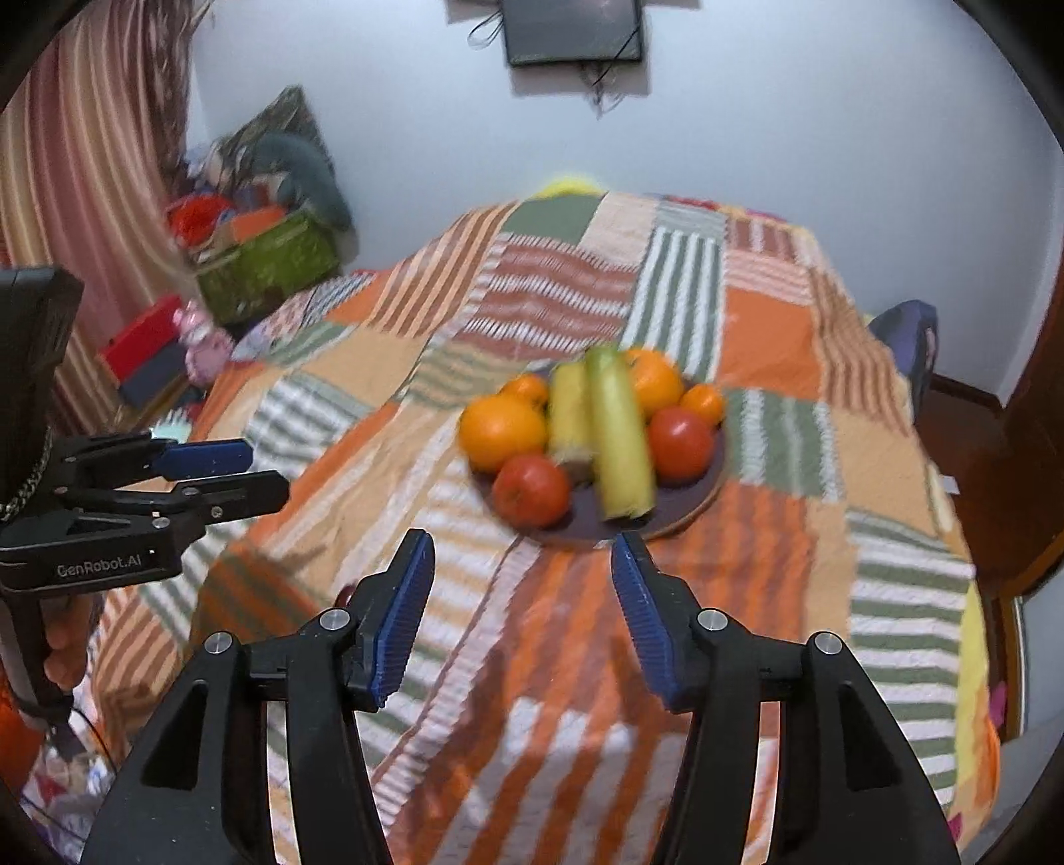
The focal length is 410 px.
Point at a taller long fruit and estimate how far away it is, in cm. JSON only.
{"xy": [622, 454], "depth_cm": 23.6}
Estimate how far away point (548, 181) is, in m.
1.118
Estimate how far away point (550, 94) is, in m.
0.897
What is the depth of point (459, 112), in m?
0.992
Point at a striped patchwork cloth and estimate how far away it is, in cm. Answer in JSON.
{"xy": [523, 740], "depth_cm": 15.6}
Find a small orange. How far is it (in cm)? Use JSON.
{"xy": [500, 428], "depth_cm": 26.8}
